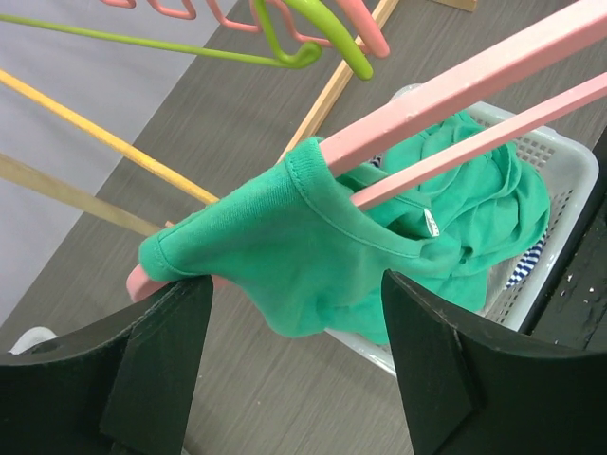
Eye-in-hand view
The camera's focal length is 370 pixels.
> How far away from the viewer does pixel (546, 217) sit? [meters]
Approx. 0.396 m.
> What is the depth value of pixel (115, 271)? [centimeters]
Approx. 66.2 cm.
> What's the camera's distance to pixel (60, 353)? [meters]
Approx. 0.065 m.
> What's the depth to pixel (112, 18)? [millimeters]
Approx. 581 mm.
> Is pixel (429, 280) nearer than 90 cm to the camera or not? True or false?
True.
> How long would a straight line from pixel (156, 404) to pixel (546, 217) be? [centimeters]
Approx. 42.9 cm.
